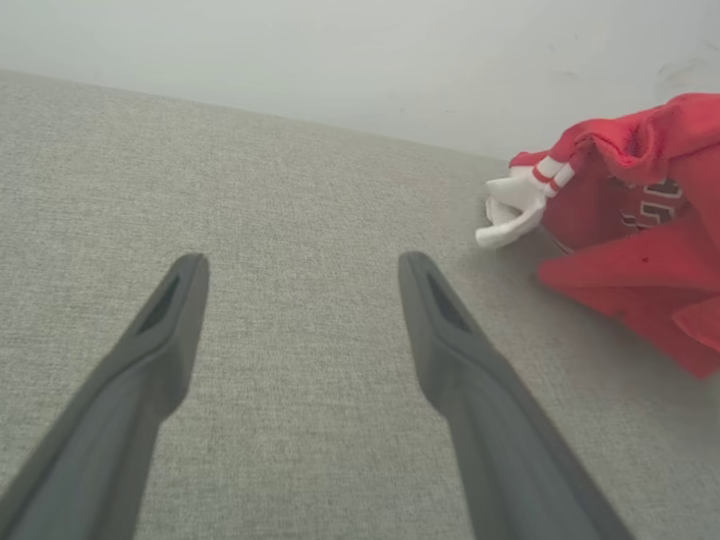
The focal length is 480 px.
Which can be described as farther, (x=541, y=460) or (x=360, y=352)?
(x=360, y=352)

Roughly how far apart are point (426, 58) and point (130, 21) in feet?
1.241

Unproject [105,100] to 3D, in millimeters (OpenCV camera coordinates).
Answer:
(-206, -137, 362)

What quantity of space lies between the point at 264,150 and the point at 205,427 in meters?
0.238

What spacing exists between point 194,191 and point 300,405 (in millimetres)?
156

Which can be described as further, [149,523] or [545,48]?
[545,48]

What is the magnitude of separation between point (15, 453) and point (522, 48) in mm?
716

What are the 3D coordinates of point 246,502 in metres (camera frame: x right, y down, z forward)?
(-0.041, 0.082, 0.172)

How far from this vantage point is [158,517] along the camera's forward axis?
0.159 m

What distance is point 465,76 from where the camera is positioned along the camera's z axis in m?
0.670

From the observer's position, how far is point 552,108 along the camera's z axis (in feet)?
2.438

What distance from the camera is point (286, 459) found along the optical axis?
187 millimetres

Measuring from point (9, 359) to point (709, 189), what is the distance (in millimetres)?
286

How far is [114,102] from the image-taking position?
365mm

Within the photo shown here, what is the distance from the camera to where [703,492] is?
0.247 meters

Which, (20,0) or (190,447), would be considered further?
(20,0)

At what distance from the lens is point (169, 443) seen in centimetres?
17.6

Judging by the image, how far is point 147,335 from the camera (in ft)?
0.268

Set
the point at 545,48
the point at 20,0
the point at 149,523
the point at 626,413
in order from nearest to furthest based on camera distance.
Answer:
the point at 149,523 → the point at 626,413 → the point at 20,0 → the point at 545,48

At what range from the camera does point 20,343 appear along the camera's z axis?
181 mm

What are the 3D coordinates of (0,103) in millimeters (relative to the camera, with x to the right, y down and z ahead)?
(-255, -117, 307)

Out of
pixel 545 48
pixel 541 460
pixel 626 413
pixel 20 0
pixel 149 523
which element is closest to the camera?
pixel 541 460

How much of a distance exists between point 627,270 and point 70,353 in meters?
0.259
